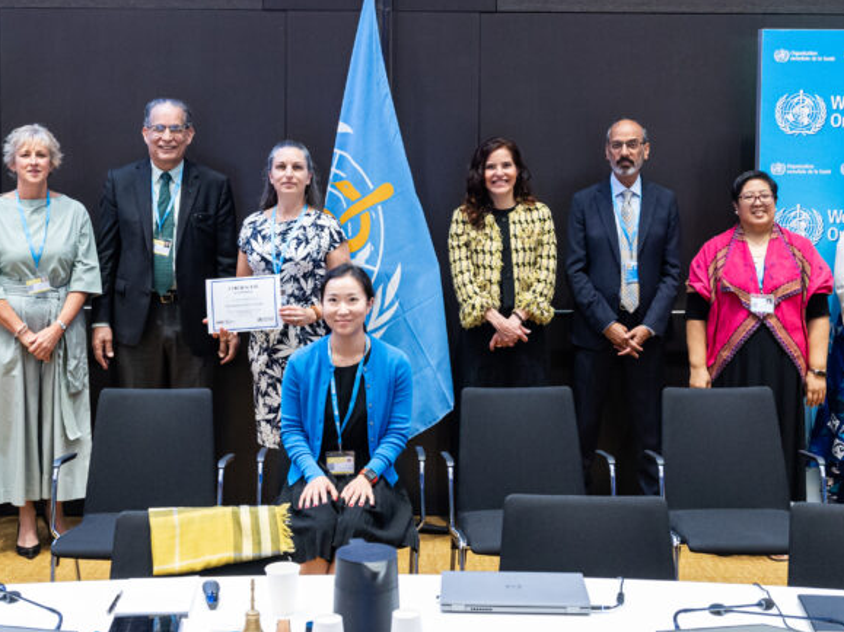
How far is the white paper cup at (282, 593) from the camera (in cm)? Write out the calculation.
Endpoints: (282, 560), (282, 619)
Real size ~ 11.6 cm
Apparent size = 619 - 560 = 59 px
Focal length ~ 1070 px
Distance from the camera = focal length * real size / apparent size = 1070 * 11.6 / 59 = 210.4 cm
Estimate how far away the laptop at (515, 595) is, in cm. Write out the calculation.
Endpoints: (439, 591), (588, 594)
Real size ~ 33.5 cm
Apparent size = sqrt((588 - 439)**2 + (594 - 591)**2) = 149 px
Distance from the camera = focal length * real size / apparent size = 1070 * 33.5 / 149 = 240.6 cm
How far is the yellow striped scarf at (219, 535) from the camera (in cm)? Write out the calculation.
Endpoints: (150, 542), (291, 535)
Real size ~ 35.2 cm
Apparent size = sqrt((291 - 150)**2 + (542 - 535)**2) = 141 px
Distance from the camera = focal length * real size / apparent size = 1070 * 35.2 / 141 = 267.1 cm
